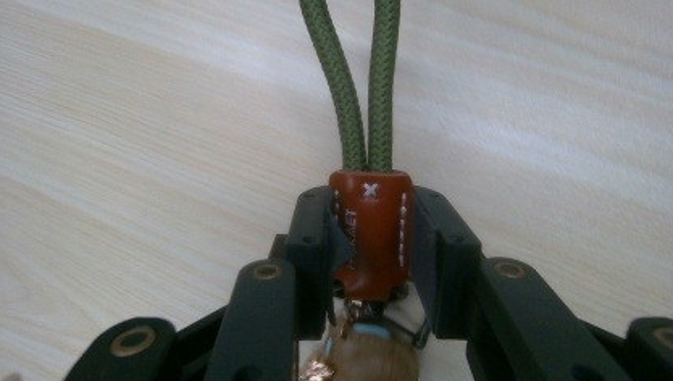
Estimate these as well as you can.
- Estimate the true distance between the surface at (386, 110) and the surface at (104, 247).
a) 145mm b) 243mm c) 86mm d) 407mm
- a) 145mm
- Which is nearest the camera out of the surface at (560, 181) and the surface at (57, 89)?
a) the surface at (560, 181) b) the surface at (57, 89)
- a) the surface at (560, 181)
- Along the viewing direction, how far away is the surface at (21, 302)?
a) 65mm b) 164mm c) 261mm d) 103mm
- b) 164mm
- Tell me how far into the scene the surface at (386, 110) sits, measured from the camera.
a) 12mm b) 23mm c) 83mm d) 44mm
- c) 83mm
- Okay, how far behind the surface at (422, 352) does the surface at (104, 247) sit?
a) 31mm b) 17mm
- a) 31mm
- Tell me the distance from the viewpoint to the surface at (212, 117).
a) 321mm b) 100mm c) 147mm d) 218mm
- c) 147mm
